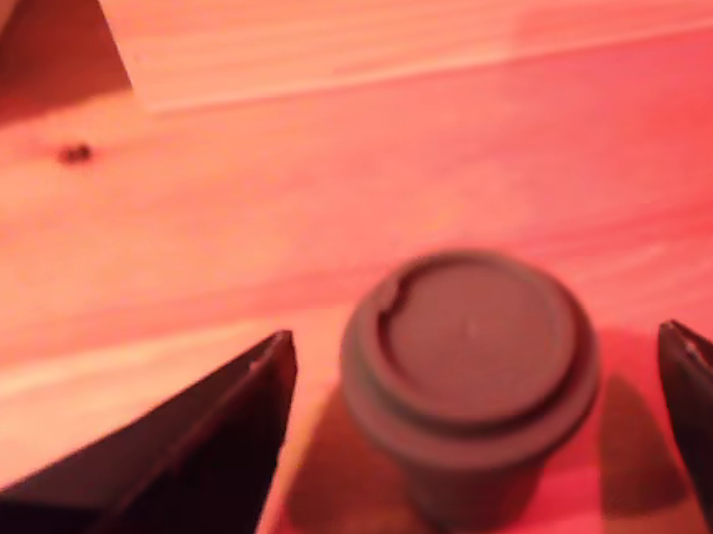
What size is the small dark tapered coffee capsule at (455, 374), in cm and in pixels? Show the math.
True size ≈ 3.2 cm
Endpoints: (359, 308), (558, 444)
Size in pixels = √((558 − 359)² + (444 − 308)²) = 241 px
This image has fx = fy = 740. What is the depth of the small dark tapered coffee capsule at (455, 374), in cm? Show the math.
Distance from the camera = focal length × true size / size in pixels = 740 × 3.2 / 241 = 9.8 cm
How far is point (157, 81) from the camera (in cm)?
20.6
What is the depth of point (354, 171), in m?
0.191
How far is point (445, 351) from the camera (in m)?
0.097
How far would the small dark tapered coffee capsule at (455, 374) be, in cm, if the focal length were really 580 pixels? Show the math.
Distance from the camera = focal length × true size / size in pixels = 580 × 3.2 / 241 = 7.7 cm
